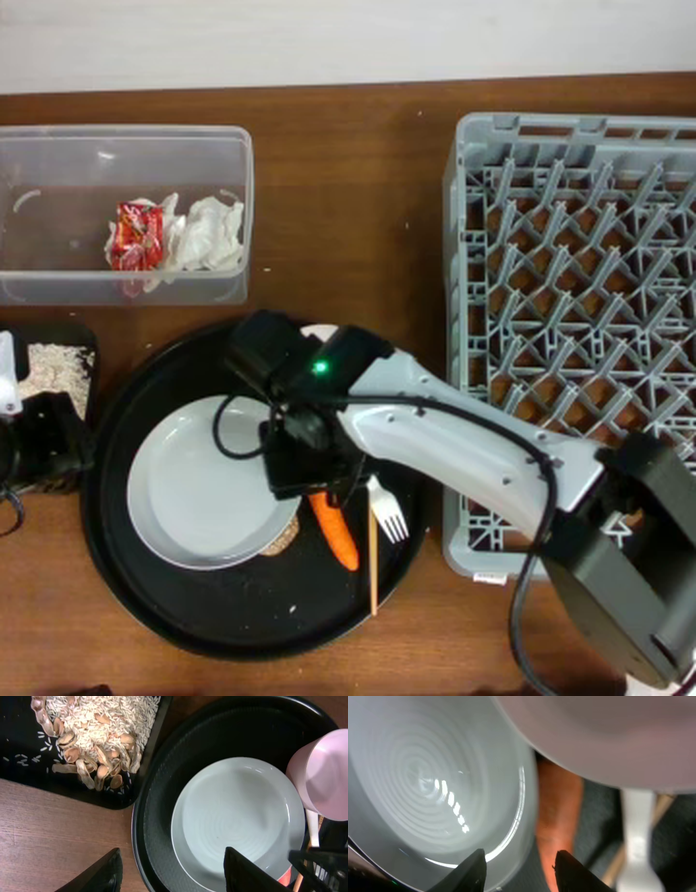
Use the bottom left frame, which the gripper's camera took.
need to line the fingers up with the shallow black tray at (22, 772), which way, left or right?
Easy: left.

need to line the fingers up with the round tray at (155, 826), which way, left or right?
Easy: left.

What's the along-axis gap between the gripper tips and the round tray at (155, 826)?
Close to 12.9 cm.

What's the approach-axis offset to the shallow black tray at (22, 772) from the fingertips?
Roughly 11.4 cm.

